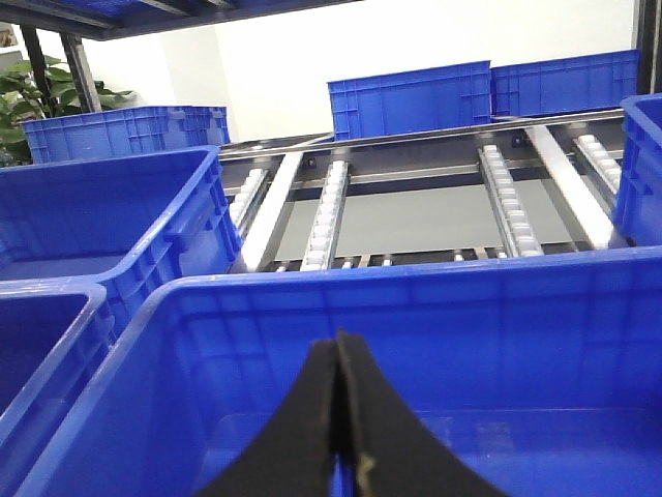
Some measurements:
Depth to the blue box at column 528, row 359, please. Tell me briefly.

Approximately 16.9 inches.

Does the end effector need a leftward or rightward shift to align with the blue box at column 528, row 359? Tell me briefly.

Right for the blue box at column 528, row 359.

